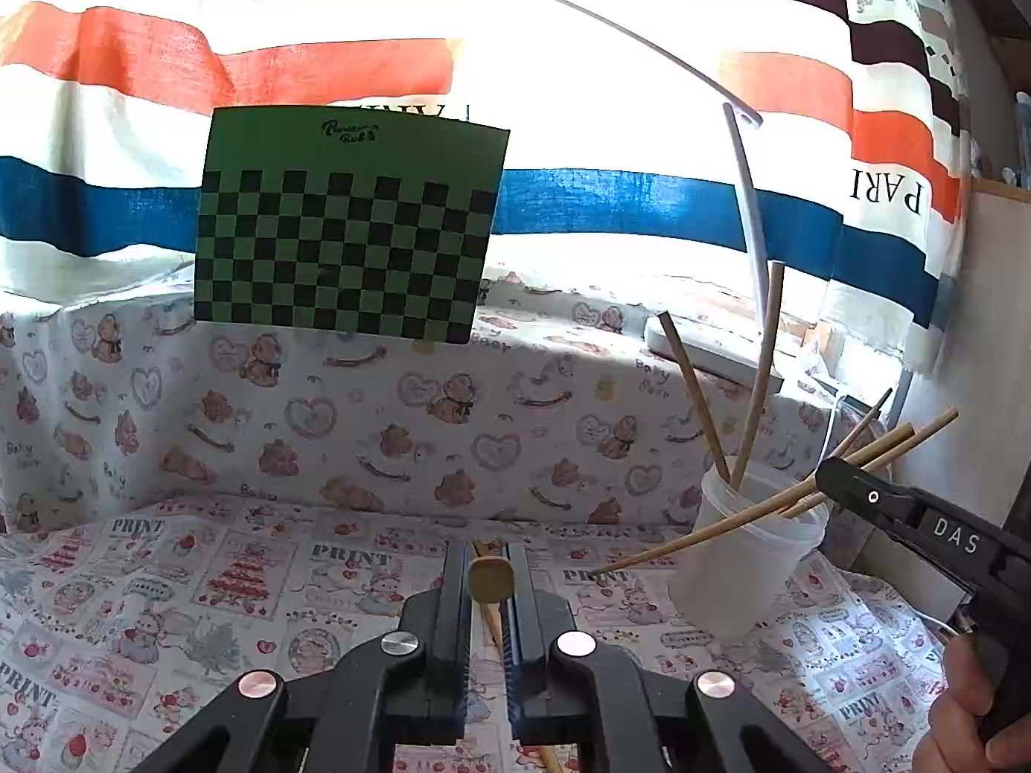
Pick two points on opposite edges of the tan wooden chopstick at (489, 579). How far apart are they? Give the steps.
True size: about 1.0 cm
Opposite edges: (468, 579), (514, 579)
Size in the image = 514 - 468 = 46 px
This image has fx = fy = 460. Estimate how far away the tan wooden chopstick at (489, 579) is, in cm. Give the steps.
Distance from the camera = focal length * true size / size in the image = 460 * 1.0 / 46 = 10.0 cm
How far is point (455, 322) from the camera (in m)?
0.265
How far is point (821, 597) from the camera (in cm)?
31.7
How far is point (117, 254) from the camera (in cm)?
25.4
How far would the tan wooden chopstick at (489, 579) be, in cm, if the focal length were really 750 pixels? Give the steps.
Distance from the camera = focal length * true size / size in the image = 750 * 1.0 / 46 = 16.3 cm
